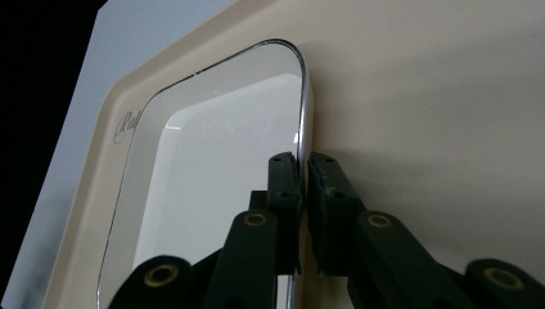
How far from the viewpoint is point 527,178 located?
7.5 centimetres

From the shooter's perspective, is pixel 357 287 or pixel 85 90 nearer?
pixel 357 287

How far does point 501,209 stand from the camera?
77 millimetres

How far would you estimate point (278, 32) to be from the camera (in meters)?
0.159

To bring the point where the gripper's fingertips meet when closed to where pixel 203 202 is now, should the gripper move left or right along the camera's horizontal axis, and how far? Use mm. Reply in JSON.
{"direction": "left", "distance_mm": 49}

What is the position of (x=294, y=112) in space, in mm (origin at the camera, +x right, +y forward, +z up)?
(11, 135, 20)

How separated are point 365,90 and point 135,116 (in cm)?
22.7

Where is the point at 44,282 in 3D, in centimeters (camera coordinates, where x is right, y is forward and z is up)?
(-26.2, 31.9, -14.7)

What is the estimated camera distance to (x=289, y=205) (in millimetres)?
72

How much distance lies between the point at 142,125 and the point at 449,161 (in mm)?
194

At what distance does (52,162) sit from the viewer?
0.443 m

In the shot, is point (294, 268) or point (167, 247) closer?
point (294, 268)

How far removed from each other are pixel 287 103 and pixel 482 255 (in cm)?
9.7

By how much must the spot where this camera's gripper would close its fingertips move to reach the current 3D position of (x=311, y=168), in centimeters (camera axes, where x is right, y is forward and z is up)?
(0.4, -2.4, 0.2)

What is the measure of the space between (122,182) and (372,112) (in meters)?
0.173

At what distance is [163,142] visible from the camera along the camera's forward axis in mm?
212

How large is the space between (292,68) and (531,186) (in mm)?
99

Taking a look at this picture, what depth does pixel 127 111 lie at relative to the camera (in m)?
0.285

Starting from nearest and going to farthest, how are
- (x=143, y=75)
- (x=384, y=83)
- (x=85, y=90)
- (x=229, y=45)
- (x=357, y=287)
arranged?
(x=357, y=287), (x=384, y=83), (x=229, y=45), (x=143, y=75), (x=85, y=90)

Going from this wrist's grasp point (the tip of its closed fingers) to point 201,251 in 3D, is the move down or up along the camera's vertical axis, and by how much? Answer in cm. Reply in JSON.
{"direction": "down", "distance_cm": 4.7}

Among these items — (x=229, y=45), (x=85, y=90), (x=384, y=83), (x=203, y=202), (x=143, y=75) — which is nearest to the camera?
(x=384, y=83)

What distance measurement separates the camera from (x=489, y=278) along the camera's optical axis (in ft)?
0.162

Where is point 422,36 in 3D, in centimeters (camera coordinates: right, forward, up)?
(5.6, 10.4, 4.4)

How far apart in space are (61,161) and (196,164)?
35.2 centimetres

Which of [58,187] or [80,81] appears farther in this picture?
[80,81]

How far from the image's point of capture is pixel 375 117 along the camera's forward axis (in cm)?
10.8

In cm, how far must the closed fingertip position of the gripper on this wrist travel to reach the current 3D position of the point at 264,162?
2.5
